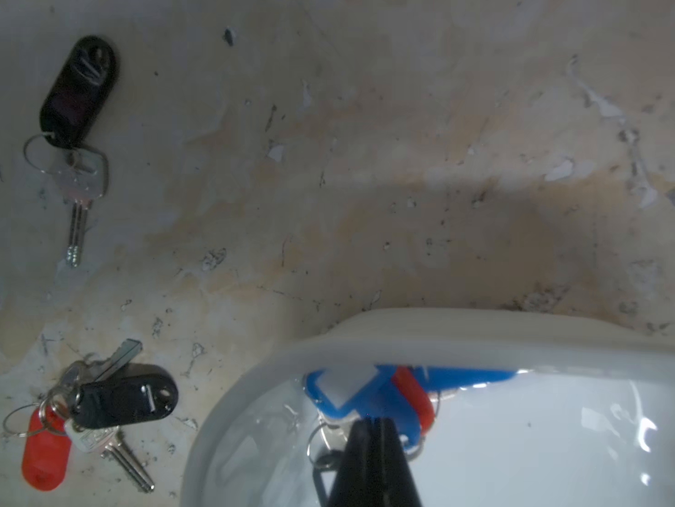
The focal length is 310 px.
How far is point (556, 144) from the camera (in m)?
0.114
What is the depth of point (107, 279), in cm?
14.6
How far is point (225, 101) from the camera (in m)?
0.128
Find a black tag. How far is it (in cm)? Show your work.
Position in the image: (88, 75)
Edge pixels: (51, 144), (106, 42)
Size in pixels = √((106 - 51)² + (144 - 42)²) = 116 px
Real size ≈ 5.0 cm
Distance = focal length · real size / size in pixels = 310 · 5.0 / 116 = 13.4 cm
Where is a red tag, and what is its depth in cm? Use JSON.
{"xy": [45, 455], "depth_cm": 16.3}
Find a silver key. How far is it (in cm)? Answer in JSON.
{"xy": [78, 173], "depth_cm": 14.1}
